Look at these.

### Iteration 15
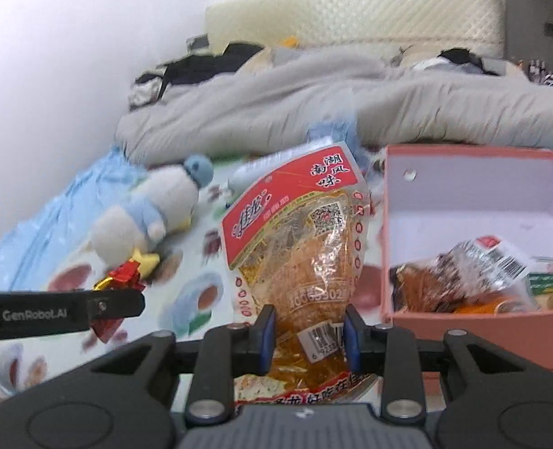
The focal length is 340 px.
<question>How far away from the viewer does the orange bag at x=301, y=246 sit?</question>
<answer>approx. 149 millimetres</answer>
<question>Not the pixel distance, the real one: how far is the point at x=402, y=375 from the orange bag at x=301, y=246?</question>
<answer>approx. 88 millimetres</answer>
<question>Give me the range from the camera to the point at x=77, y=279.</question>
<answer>approx. 539 millimetres</answer>
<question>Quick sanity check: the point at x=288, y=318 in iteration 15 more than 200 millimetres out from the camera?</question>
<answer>nope</answer>

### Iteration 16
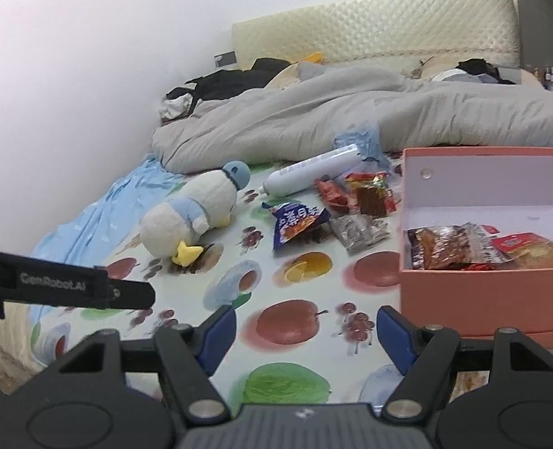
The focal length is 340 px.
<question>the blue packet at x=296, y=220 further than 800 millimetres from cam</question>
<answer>nope</answer>
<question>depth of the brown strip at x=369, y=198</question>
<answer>approx. 589 millimetres</answer>
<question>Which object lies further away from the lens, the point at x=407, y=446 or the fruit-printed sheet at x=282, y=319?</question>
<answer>the fruit-printed sheet at x=282, y=319</answer>
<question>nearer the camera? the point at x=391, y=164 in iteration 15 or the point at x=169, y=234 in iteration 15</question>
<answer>the point at x=391, y=164 in iteration 15</answer>
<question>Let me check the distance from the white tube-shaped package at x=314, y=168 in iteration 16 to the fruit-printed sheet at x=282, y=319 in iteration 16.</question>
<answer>approx. 374 millimetres</answer>
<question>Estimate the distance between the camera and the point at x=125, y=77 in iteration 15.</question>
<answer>approx. 1834 millimetres</answer>
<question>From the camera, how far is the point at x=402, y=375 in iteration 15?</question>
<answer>approx. 66 millimetres</answer>
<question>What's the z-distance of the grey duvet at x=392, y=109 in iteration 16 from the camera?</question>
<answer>approx. 798 millimetres</answer>
